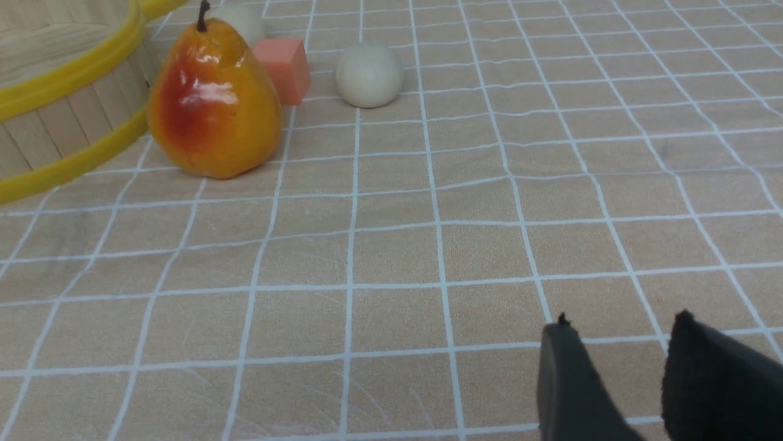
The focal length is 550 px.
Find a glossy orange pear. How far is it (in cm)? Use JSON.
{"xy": [213, 109], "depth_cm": 32.2}
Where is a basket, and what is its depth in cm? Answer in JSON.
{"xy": [80, 68], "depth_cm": 35.0}
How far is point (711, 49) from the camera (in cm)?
45.7
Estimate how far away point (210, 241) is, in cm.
32.2
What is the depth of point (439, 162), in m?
0.36
